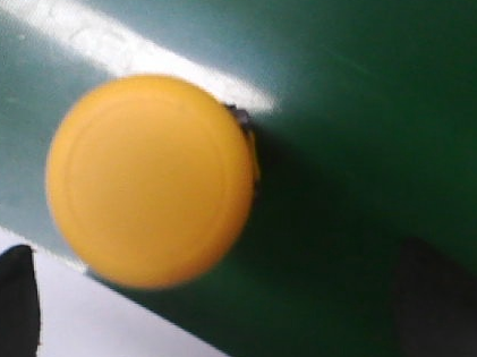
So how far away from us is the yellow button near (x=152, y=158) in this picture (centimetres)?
9.5 cm, roughly.
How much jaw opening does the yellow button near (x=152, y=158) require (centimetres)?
3.6 cm, roughly.
